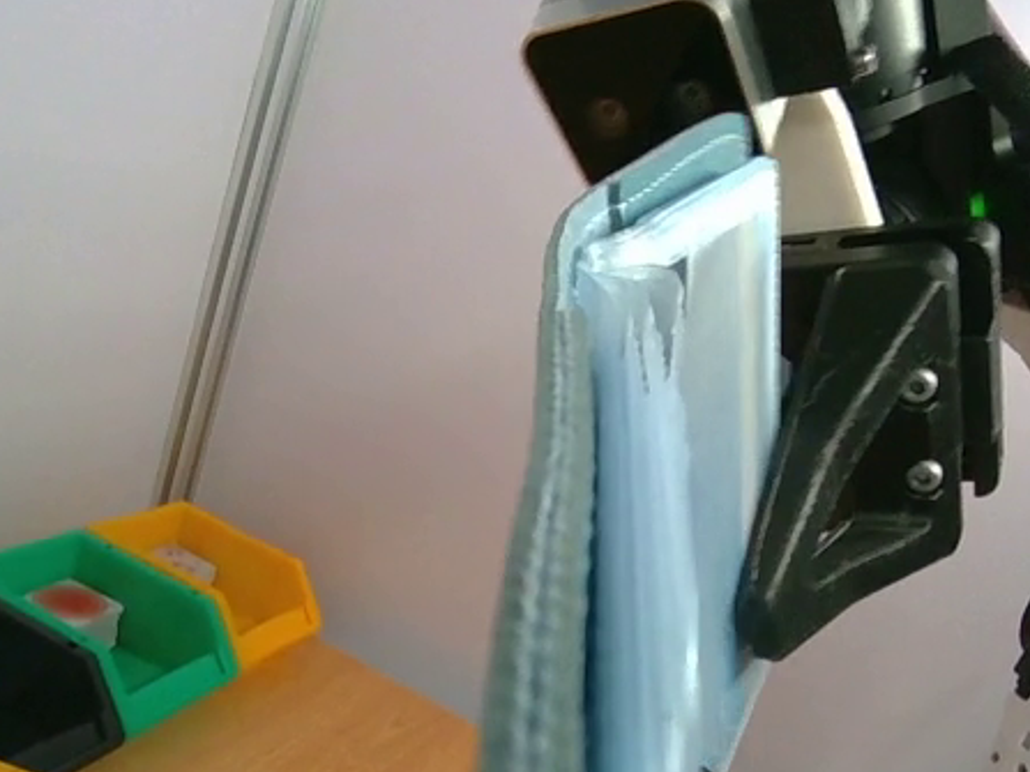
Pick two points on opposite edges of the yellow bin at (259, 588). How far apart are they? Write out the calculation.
True size ≈ 18.8 cm
Edge pixels: (155, 509), (301, 640)
Size in pixels = √((301 - 155)² + (640 - 509)²) = 196 px
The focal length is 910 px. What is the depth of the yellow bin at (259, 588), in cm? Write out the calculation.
Depth = focal length · true size / size in pixels = 910 · 18.8 / 196 = 87.3 cm
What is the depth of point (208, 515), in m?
0.86
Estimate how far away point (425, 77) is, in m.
0.79
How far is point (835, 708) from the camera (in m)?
0.80
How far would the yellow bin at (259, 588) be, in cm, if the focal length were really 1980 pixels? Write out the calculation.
Depth = focal length · true size / size in pixels = 1980 · 18.8 / 196 = 189.9 cm
